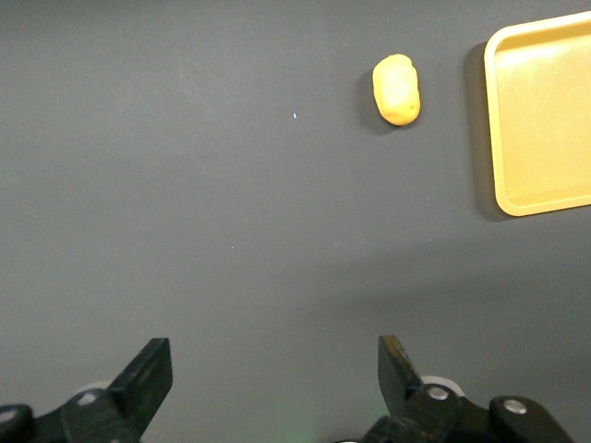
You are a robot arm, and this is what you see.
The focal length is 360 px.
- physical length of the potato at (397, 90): 9.5 centimetres.
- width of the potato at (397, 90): 6.1 centimetres.
